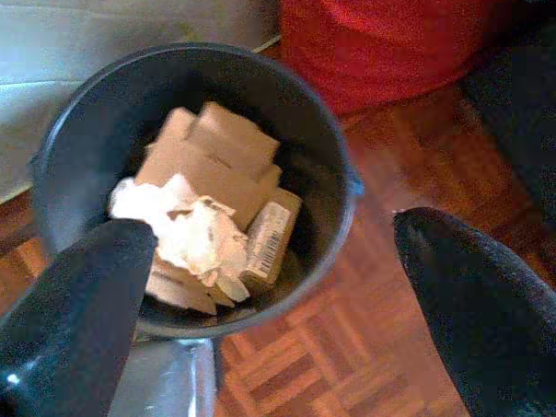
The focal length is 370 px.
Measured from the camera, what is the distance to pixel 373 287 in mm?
632

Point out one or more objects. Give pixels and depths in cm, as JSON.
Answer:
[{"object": "black bin", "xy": [197, 186], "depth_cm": 44.2}, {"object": "printed label", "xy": [268, 241], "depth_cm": 42.9}, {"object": "wooden parquet floor", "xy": [350, 356], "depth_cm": 62.6}]

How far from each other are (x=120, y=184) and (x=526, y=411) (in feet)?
1.426

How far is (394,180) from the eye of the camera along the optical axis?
64.2cm

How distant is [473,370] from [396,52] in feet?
1.460

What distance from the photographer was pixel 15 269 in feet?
2.020

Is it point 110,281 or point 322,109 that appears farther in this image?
point 322,109

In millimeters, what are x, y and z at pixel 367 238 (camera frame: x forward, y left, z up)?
(635, -153, -52)

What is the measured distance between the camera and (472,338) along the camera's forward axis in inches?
2.89

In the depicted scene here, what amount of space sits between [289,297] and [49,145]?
25.0cm

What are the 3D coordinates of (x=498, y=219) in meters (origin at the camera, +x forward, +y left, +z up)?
(0.653, -0.389, -0.019)

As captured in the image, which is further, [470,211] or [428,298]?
[470,211]

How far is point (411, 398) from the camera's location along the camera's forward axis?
631 mm

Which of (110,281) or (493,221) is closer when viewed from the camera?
(110,281)

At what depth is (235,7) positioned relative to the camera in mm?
505

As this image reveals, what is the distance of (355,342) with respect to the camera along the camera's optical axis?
0.627 meters

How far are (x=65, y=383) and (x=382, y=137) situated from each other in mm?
636

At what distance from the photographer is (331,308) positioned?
62.6 centimetres
